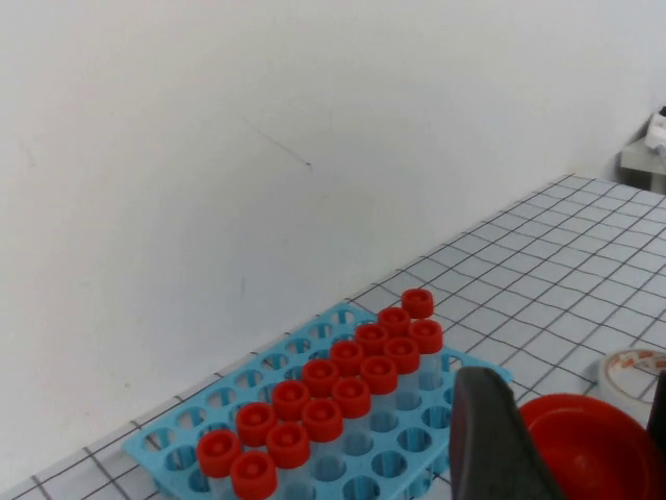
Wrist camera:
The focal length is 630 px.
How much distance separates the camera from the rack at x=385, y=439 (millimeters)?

around 466 mm

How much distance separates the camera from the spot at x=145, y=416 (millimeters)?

around 598 mm

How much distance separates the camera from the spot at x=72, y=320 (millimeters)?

around 527 mm

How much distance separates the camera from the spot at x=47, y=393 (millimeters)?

around 537 mm

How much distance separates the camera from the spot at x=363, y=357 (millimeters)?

around 493 mm

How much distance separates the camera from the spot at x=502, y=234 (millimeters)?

around 841 mm

